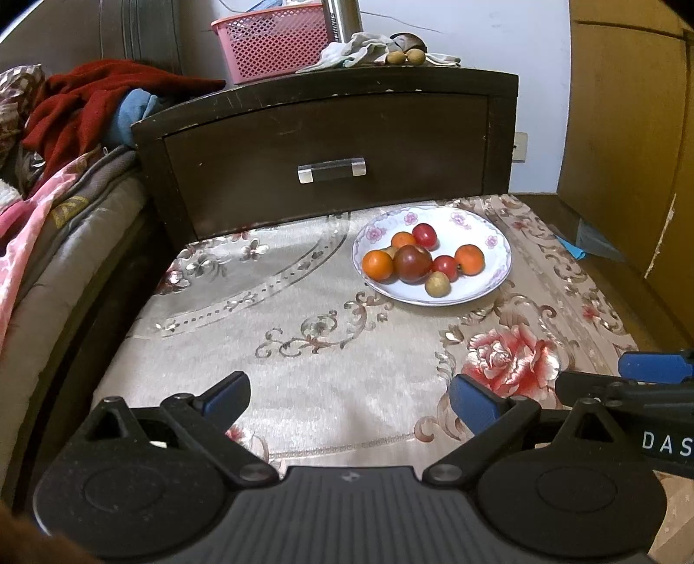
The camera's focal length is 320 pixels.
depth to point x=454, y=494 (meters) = 0.052
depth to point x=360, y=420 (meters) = 0.252
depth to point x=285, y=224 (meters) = 0.458
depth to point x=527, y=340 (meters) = 0.279
